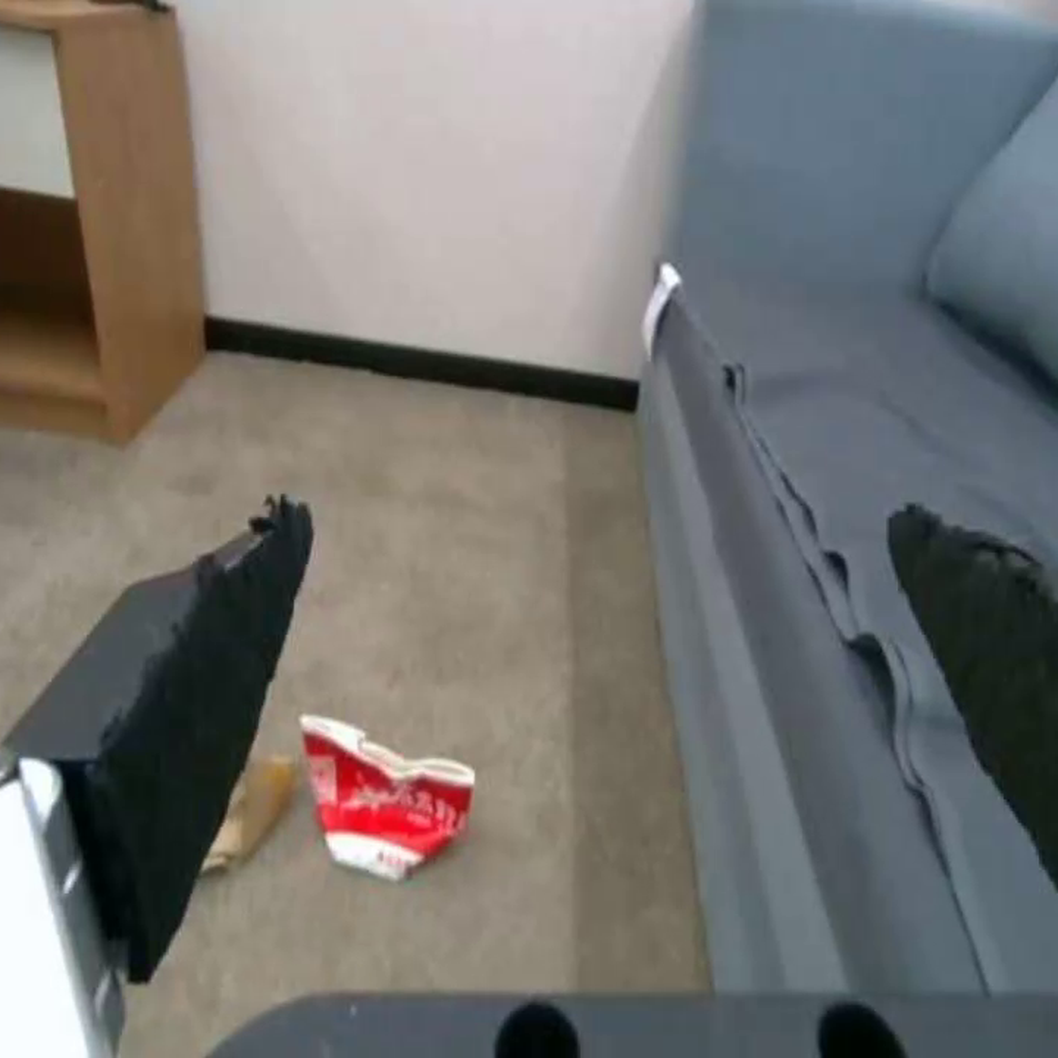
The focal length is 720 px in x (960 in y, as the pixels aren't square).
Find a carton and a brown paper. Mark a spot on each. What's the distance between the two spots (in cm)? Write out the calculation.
Carton: at (384, 795), depth ≈ 66.8 cm
Brown paper: at (252, 807), depth ≈ 65.7 cm
Difference in the image plane ≈ 11.9 cm
Depth difference = 66.8 - 65.7 = 1.1 cm
Straight-line distance = sqrt(difference in the image plane^2 + depth difference^2) = sqrt(11.9^2 + 1.1^2) = 12.0 cm
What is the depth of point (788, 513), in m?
0.530
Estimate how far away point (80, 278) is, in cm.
128.9
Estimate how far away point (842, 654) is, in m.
0.426
